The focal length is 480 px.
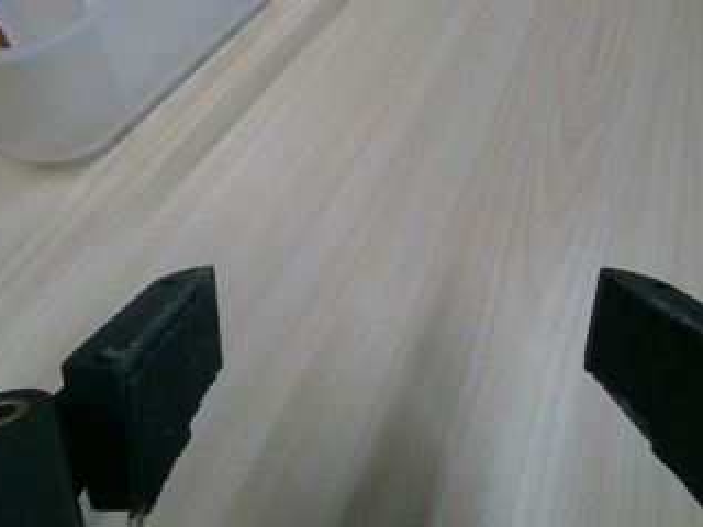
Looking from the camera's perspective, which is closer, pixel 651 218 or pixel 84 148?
pixel 84 148

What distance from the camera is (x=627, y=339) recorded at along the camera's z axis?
0.275 ft

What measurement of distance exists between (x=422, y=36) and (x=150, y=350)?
21.7cm

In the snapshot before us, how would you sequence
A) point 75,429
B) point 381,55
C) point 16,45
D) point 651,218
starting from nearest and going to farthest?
point 75,429 < point 16,45 < point 651,218 < point 381,55

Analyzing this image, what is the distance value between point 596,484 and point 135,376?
0.426ft

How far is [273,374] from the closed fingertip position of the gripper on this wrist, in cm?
5.1

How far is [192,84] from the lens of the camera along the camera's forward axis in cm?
19.8

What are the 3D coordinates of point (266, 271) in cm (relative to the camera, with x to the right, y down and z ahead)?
(-2.8, 0.3, 15.8)

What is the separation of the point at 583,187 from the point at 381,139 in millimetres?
86

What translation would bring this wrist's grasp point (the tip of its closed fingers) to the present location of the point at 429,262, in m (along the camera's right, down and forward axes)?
(0.015, -0.008, 0.053)

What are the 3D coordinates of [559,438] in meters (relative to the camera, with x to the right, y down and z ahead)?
(0.062, 0.052, 0.140)

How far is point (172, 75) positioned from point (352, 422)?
144 mm

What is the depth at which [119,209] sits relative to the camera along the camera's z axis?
0.163m

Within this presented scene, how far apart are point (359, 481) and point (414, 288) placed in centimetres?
6.3

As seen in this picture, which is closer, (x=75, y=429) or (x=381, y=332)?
(x=75, y=429)

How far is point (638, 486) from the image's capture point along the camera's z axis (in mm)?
134

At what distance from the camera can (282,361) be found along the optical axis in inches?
5.62

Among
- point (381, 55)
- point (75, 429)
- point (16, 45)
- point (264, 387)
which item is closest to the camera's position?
point (75, 429)

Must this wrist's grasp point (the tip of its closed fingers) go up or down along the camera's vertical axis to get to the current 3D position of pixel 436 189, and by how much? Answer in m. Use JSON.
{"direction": "up", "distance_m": 0.036}

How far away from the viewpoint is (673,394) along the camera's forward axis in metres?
0.073

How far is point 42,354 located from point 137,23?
104mm

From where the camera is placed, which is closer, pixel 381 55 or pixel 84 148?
pixel 84 148

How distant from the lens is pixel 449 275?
6.50 inches

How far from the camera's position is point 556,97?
223 mm

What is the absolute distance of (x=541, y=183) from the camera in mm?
193

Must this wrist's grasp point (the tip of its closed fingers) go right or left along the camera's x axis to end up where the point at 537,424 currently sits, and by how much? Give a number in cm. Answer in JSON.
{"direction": "right", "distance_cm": 4.3}

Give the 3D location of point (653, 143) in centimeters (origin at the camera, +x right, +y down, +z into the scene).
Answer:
(13.9, -5.5, 21.4)
